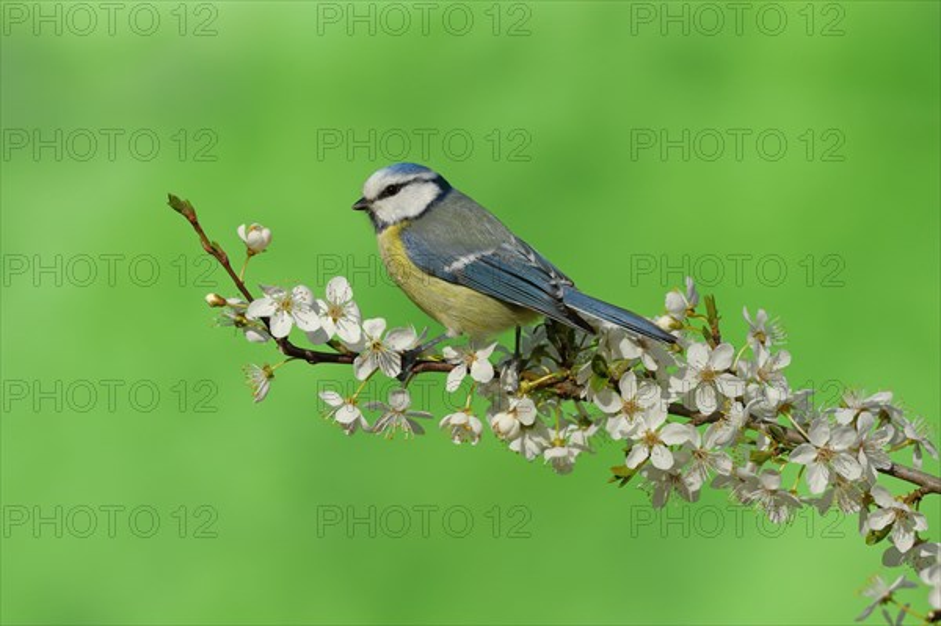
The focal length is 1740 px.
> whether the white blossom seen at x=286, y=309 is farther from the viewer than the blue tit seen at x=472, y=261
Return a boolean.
False
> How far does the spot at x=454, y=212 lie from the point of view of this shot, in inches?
Roughly 25.1 inches from the viewpoint.
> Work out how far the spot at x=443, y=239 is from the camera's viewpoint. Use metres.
Somewhere near 0.627 metres.
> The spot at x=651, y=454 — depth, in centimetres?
The spot at x=651, y=454 sits about 50.6 centimetres away.
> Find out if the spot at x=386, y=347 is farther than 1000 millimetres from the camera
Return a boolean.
False
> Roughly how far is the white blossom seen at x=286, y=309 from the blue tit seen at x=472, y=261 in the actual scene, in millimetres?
I get 124 millimetres.
